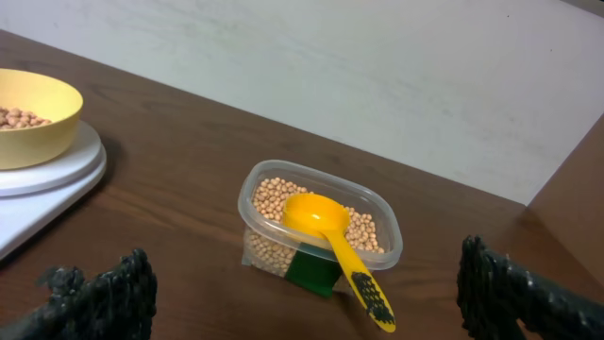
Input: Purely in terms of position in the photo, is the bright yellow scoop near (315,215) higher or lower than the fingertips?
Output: The bright yellow scoop near (315,215) is higher in the photo.
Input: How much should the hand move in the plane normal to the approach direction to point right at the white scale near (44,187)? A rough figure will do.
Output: Aligning the claw with the white scale near (44,187) in gripper coordinates takes 222 mm to the left and 54 mm down.
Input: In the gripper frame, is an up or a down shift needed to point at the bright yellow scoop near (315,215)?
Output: For pointing at the bright yellow scoop near (315,215), the required vertical shift in the end effector's frame is down.
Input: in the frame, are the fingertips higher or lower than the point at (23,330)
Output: The fingertips are higher in the frame.
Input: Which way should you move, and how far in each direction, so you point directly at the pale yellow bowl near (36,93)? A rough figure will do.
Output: Translate 271 mm to the left and 11 mm up.
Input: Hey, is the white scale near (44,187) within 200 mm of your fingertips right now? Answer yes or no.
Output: no
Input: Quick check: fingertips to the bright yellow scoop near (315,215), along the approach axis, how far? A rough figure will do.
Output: The bright yellow scoop near (315,215): 185 mm.
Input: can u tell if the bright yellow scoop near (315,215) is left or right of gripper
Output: My answer: right.
